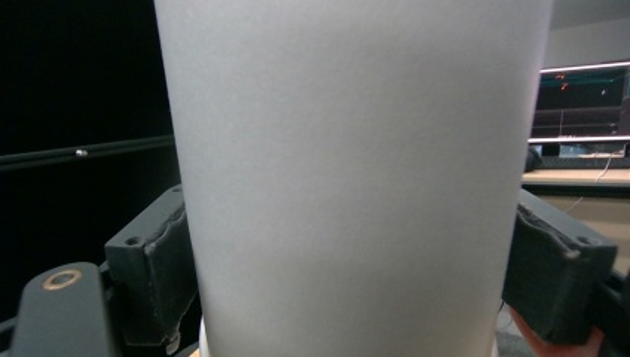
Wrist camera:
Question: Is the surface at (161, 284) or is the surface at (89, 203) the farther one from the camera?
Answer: The surface at (89, 203).

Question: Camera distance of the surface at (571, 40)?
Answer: 157.2 cm.

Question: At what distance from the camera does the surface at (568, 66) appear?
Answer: 157.2 cm.

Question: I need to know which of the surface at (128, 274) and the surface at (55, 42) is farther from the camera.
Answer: The surface at (55, 42).

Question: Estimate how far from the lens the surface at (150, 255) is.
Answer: 6.4 cm.

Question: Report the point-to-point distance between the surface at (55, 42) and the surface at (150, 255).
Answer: 111.4 cm.

